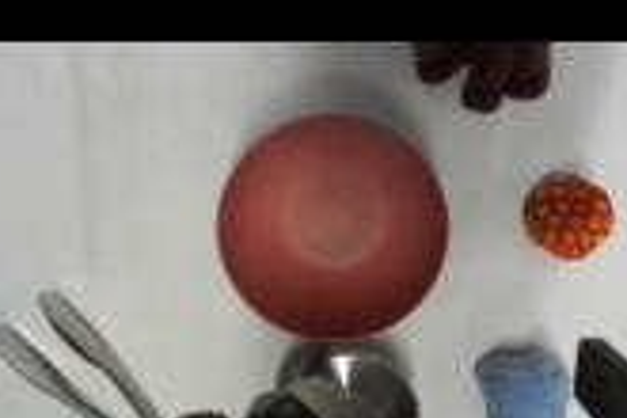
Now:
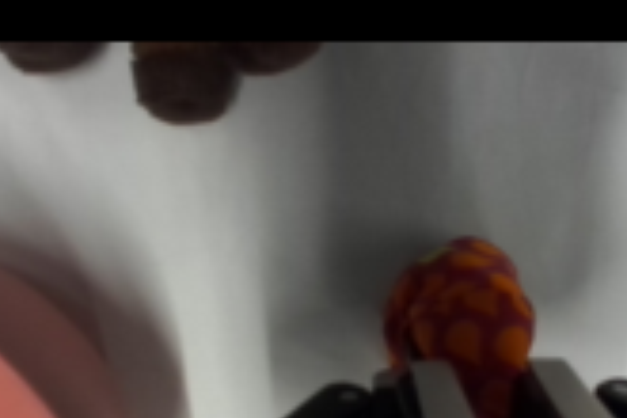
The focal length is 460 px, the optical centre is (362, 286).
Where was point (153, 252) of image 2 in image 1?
[439, 160]
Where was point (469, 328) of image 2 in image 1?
[568, 200]
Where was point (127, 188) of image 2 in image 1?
[438, 132]
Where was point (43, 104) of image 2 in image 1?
[418, 95]
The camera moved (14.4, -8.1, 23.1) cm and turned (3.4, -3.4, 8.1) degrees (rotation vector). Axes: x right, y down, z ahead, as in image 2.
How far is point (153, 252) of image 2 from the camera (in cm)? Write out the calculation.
In image 1: (439, 160)
Lens distortion: small
Corrected for the turn = (439, 160) rotated by (-3.4, 3.4, -8.1) degrees = (449, 176)
Parallax in x = 449 - 153 = 296 px
Pixels from centre = 449 - 362 = 87 px
Depth = (focal length × move right - pixels from centre × move ahead) / parallax = (460 × 14.4 - 87 × 23.1) / 296 = (6624 - 2009.7) / 296 = 4614.3 / 296 = 15.6 cm
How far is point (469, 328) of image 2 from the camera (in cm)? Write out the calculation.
In image 1: (568, 200)
Lens distortion: small
Corrected for the turn = (568, 200) rotated by (-3.4, 3.4, -8.1) degrees = (586, 195)
Parallax in y = 195 - 328 = -133 px
Pixels from centre = 195 - 286 = -91 px
Depth = (focal length × move down - pixels from centre × move ahead) / parallax = (460 × (-8.1) - (-91) × 23.1) / (-133) = (-3726 - (-2102.1)) / (-133) = -1623.9 / (-133) = 12.2 cm
